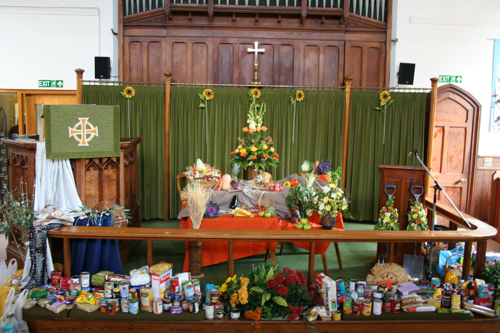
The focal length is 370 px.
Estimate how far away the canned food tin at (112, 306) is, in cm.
256.2
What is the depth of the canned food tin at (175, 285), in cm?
265.4
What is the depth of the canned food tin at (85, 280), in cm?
269.5
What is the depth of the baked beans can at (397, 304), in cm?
266.2
